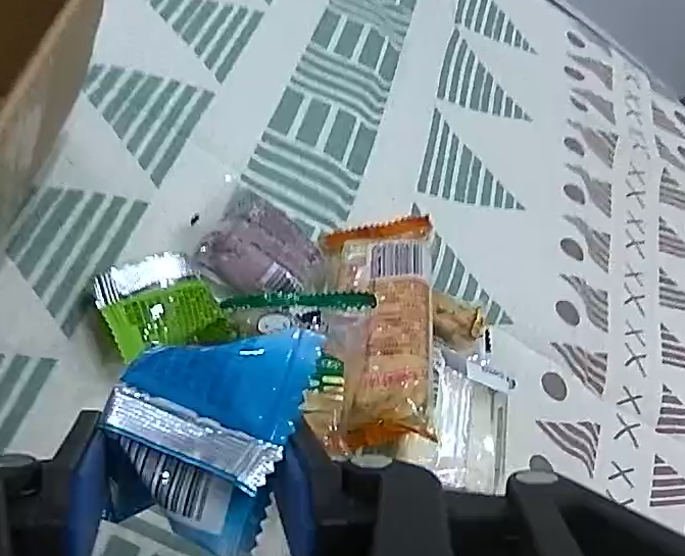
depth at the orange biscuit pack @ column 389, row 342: 28 centimetres
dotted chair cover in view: no
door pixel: not in the image
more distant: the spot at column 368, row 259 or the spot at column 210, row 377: the spot at column 368, row 259
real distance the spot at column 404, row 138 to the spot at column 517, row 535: 32 centimetres
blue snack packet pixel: column 200, row 412
